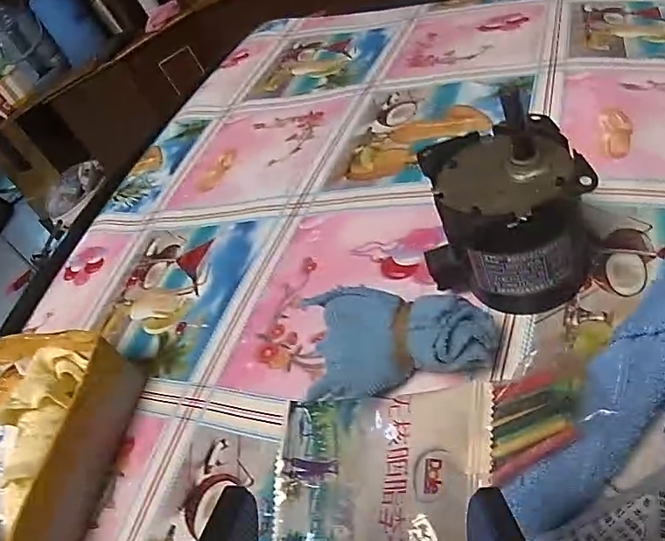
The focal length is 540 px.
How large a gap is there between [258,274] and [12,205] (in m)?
3.952

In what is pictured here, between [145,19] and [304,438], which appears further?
[145,19]

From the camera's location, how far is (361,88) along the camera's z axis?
0.439 meters

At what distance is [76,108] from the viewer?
158.8cm

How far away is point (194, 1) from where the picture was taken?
1.366 meters

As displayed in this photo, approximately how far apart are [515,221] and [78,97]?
1718mm

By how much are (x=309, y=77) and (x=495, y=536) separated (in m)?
0.476

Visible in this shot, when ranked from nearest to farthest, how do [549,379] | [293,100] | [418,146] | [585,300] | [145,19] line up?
[549,379]
[585,300]
[418,146]
[293,100]
[145,19]

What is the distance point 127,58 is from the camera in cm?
139.6

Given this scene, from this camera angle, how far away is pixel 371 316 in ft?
0.710

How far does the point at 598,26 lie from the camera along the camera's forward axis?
1.234ft

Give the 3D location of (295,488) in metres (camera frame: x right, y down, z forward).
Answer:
(-0.016, 0.087, 0.205)

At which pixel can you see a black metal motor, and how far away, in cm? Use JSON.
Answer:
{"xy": [513, 222], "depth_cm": 18.6}

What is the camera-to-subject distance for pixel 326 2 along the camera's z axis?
1.248m

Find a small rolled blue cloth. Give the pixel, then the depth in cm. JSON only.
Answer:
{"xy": [403, 336], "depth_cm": 20.7}

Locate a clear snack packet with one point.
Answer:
[368, 485]

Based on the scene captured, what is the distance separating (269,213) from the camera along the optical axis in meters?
0.363

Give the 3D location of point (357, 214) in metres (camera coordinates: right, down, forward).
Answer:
(0.014, -0.034, 0.319)

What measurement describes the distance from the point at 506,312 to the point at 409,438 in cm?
7.7

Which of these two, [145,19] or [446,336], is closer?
[446,336]

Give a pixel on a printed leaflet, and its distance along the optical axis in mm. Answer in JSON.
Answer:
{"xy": [631, 537], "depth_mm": 117}
